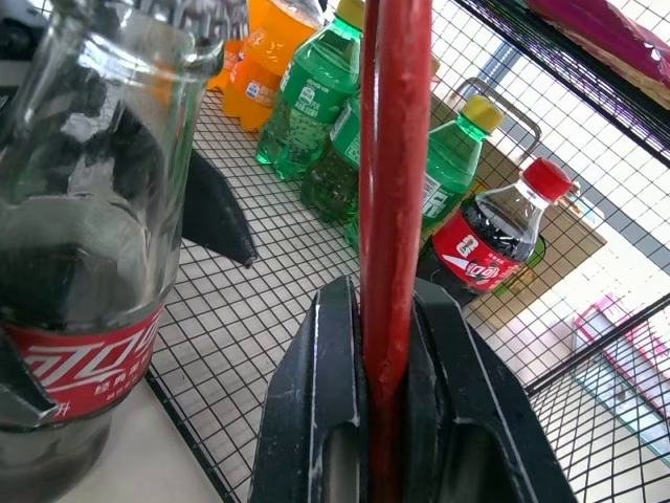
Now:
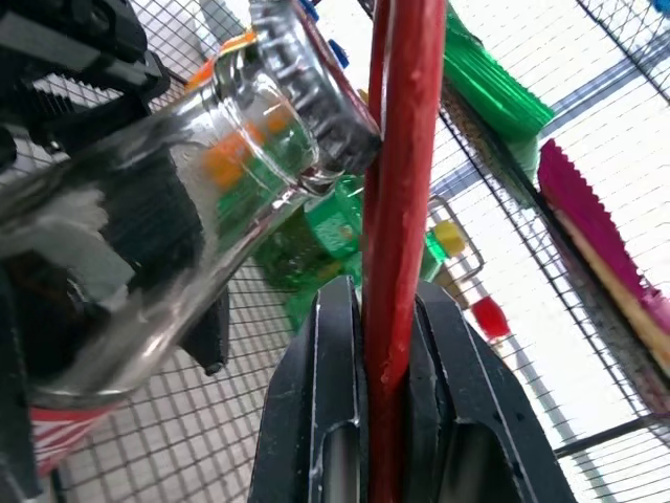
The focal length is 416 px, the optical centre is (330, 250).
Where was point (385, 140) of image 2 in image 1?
on the gripper
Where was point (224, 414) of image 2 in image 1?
hidden
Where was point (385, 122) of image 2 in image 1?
on the gripper
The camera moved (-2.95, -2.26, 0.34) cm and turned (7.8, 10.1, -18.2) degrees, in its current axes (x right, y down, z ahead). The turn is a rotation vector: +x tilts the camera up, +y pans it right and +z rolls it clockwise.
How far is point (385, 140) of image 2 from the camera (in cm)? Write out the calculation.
In image 1: it moves with the camera, so can't triangulate
Depth ≈ 6.0 cm
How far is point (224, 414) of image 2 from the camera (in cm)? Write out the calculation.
In image 1: hidden, so can't triangulate
Depth ≈ 26.3 cm
